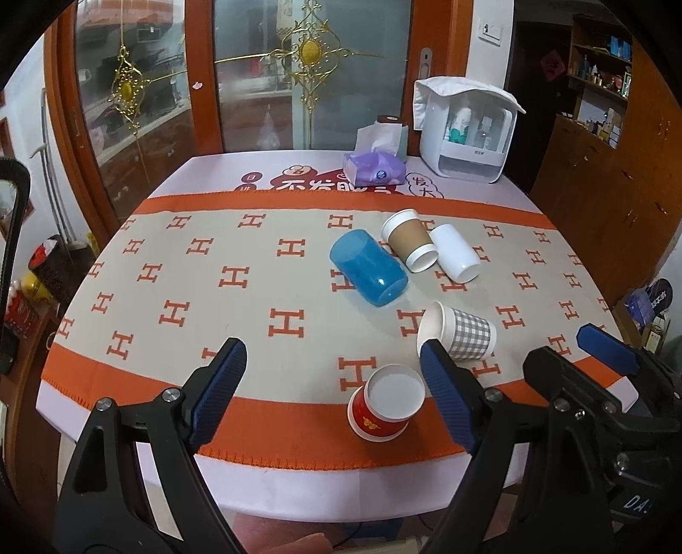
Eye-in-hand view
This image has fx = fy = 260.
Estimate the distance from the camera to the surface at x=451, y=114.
Roughly 58.2 centimetres.
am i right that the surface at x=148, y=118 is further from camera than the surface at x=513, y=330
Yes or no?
Yes.
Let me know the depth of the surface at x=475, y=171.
Roughly 69.5 centimetres.
